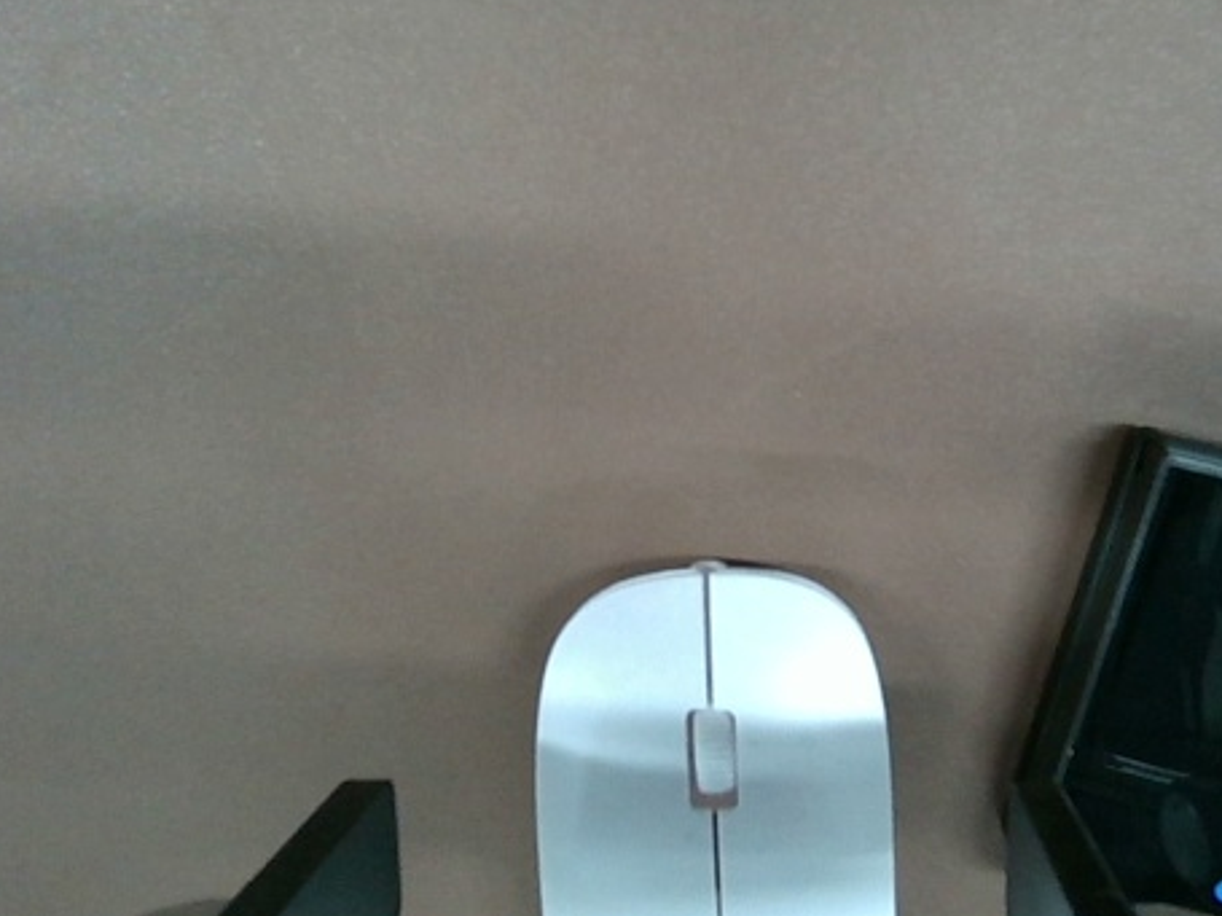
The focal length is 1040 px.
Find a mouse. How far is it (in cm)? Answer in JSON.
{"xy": [715, 742], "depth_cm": 15.9}
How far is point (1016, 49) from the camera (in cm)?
15.9
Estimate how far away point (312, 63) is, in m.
0.157
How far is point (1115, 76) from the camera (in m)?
0.161
